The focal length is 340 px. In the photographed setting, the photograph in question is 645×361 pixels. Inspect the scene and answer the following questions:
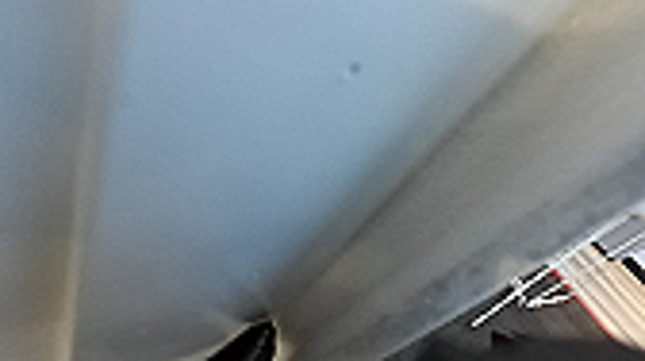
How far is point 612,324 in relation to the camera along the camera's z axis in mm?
2160

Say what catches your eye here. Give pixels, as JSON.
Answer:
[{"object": "plain white door", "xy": [270, 144]}]
